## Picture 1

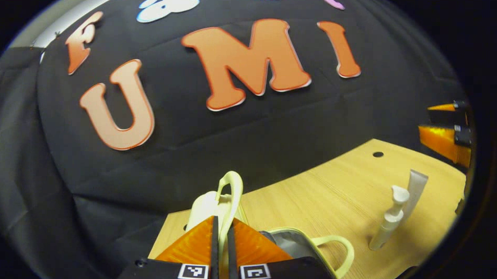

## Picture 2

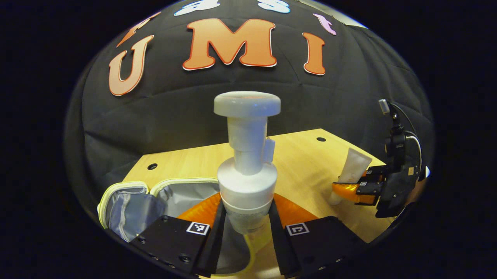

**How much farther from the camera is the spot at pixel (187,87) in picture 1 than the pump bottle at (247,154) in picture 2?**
0.407m

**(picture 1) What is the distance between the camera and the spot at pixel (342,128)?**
0.665m

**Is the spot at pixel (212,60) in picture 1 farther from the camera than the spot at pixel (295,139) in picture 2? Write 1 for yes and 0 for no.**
0

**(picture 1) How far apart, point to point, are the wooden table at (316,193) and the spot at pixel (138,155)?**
0.702m

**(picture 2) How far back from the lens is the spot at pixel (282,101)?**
0.556m

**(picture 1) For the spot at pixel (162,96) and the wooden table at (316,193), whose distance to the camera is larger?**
The wooden table at (316,193)

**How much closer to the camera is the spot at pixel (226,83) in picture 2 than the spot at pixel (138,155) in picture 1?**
0.075m

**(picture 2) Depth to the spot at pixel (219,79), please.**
0.430m

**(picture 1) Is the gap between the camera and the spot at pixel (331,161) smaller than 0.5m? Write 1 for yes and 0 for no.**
0

